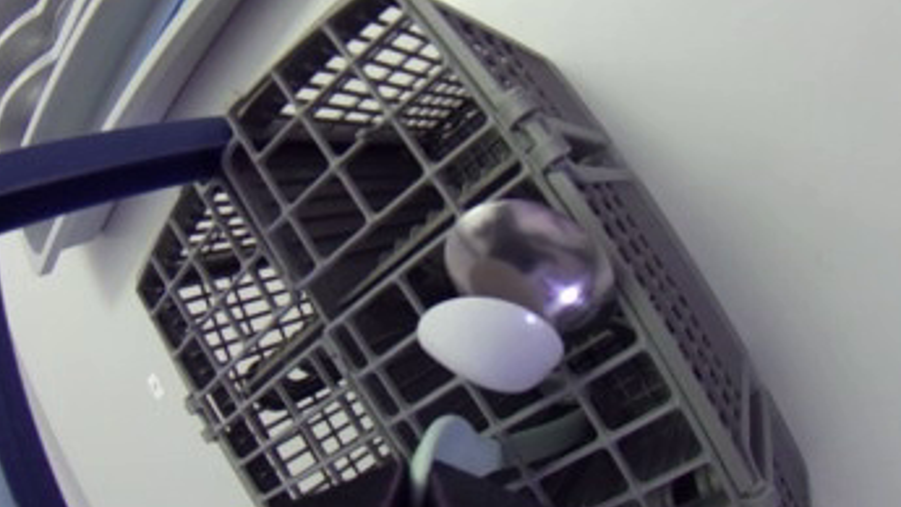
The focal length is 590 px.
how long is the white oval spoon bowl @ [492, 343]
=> 2.6 centimetres
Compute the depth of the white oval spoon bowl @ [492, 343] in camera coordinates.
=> 10.7 centimetres
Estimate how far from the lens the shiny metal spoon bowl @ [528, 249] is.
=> 10.5 centimetres
